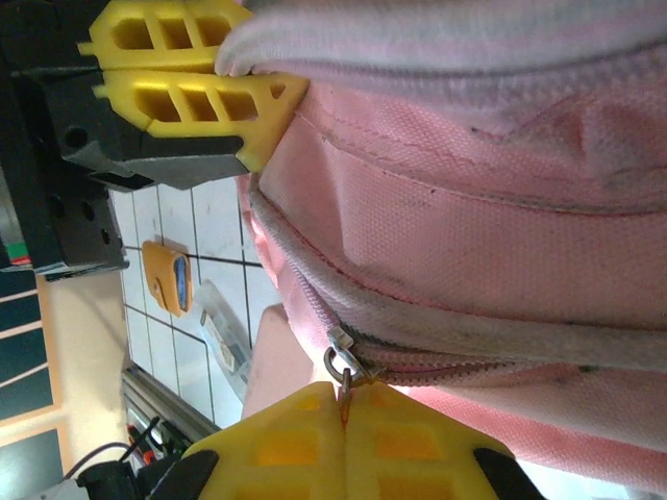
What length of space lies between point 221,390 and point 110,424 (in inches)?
17.92

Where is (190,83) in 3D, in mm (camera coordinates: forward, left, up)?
(122, 43, 51)

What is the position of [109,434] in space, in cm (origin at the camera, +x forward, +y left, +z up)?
(76.4, 41.8, -33.8)

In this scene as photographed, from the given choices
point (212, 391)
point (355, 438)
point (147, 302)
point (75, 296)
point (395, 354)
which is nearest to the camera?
point (355, 438)

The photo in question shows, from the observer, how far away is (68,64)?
0.363 ft

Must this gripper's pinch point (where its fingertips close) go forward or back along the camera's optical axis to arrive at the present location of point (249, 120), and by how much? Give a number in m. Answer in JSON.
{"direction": "forward", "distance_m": 0.036}

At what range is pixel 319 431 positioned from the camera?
0.07 m

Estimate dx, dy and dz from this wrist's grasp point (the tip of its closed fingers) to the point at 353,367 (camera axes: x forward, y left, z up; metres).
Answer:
(0.001, -0.003, 0.009)

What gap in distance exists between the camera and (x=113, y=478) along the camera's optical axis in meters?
0.46

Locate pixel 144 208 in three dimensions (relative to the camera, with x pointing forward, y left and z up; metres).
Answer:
(0.565, 0.260, 0.063)

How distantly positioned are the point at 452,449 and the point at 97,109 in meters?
0.12

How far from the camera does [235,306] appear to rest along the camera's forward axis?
1.340 feet

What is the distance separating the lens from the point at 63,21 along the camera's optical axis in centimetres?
11.1

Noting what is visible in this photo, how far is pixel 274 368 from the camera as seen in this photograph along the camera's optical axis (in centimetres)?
31.1

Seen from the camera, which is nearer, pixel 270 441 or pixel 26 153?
pixel 270 441

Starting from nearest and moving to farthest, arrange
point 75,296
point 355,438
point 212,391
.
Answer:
point 355,438
point 212,391
point 75,296

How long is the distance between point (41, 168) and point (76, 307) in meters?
0.71

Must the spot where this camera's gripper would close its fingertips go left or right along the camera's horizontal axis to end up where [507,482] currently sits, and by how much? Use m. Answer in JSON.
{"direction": "right", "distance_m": 0.021}

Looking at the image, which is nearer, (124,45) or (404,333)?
(404,333)

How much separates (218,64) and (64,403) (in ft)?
2.61

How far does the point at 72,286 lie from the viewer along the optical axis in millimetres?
707

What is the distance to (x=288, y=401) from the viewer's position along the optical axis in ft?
0.27

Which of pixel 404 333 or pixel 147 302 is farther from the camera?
pixel 147 302

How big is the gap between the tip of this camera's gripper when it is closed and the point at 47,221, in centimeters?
9.4

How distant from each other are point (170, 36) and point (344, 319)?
0.327ft

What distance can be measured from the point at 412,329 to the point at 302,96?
84mm

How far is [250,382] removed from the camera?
0.34m
